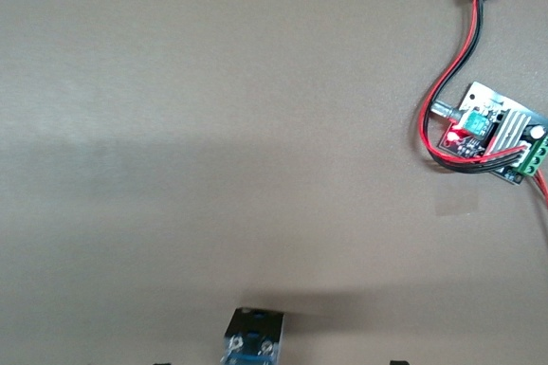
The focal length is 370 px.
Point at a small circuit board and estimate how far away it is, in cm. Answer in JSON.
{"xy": [494, 123], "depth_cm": 18.6}
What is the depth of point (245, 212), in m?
0.209
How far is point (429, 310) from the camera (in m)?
0.222
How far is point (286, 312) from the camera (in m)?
0.225
